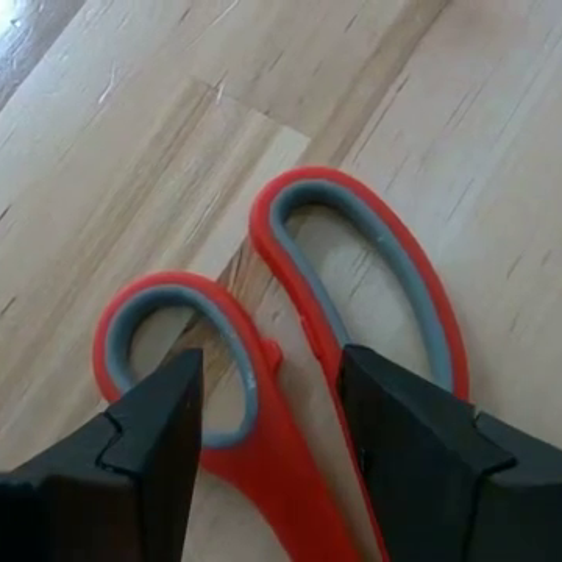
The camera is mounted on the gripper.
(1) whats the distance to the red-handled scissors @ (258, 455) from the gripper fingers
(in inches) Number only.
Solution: 0.9
